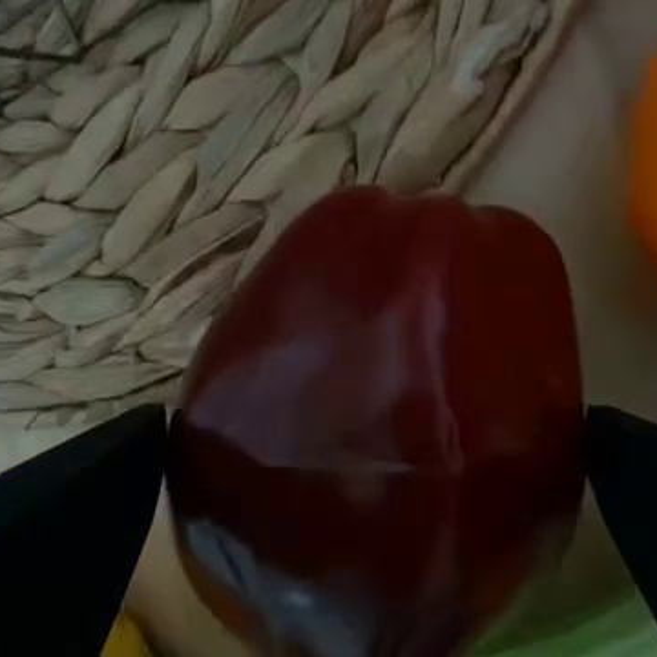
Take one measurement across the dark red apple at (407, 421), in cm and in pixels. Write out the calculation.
Real size ≈ 7.0 cm
Edges: (172, 421), (583, 421)
Apparent size = 583 - 172 = 411 px
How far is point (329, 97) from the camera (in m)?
0.142
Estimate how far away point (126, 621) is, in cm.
17.9
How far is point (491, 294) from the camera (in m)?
0.092
